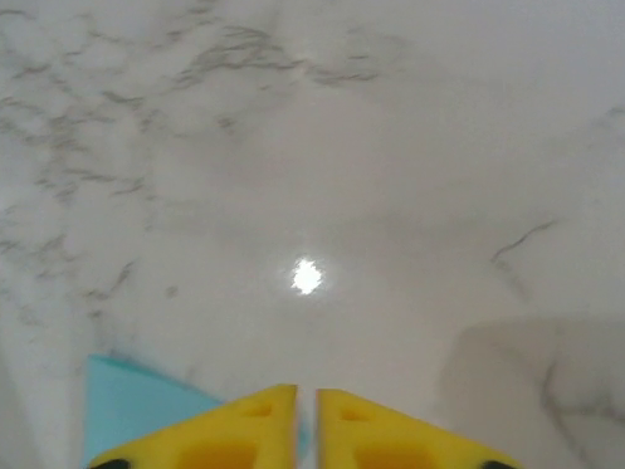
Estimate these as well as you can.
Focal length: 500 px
1. If I'm looking through this camera, how far away is the spot at (x=449, y=458) (metres)?
about 0.066 m
2. is the spot at (x=169, y=320) nearer to camera compared to the spot at (x=606, y=340)
(Y/N)
N
3. Between the spot at (x=525, y=318) and the spot at (x=89, y=394), which is nearer the lens?
the spot at (x=525, y=318)
4. Report the point-to-point distance between the spot at (x=386, y=316) and the spot at (x=89, y=394). Use metres.
about 0.121 m
5. Quick one: depth of the spot at (x=213, y=71) (metres)?
about 0.143 m
6. what is distance of the spot at (x=386, y=316) to the camera
Use metres.
about 0.119 m
